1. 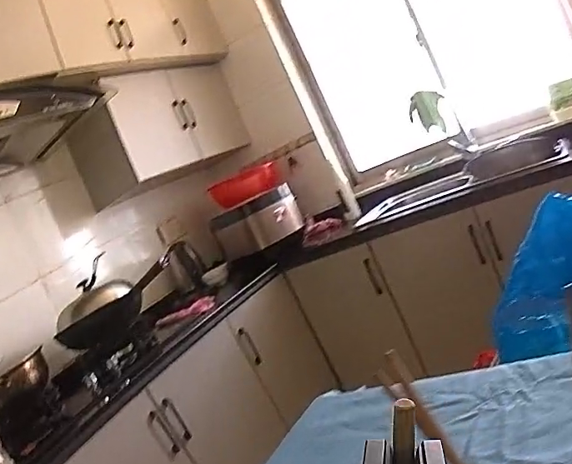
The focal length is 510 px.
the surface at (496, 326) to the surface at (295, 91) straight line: 6 feet
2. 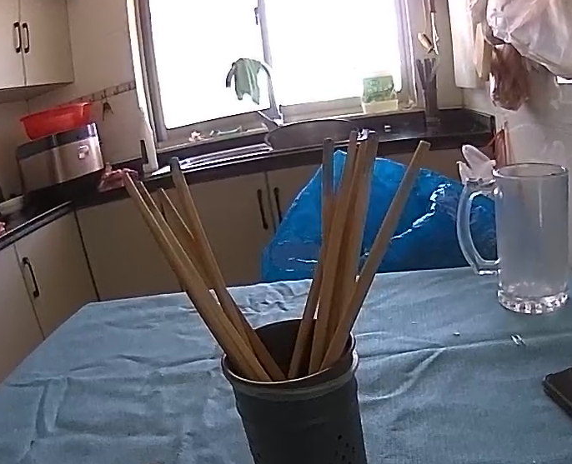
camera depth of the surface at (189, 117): 7 feet
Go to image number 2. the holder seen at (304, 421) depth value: 1 foot
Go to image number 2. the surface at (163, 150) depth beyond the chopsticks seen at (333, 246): 6 feet
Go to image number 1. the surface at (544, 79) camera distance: 6 feet
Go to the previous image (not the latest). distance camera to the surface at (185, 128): 7 feet
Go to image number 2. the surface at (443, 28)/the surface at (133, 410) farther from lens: the surface at (443, 28)
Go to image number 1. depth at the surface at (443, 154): 7 feet
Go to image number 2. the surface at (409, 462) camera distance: 1 foot
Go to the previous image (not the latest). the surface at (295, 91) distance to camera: 7 feet
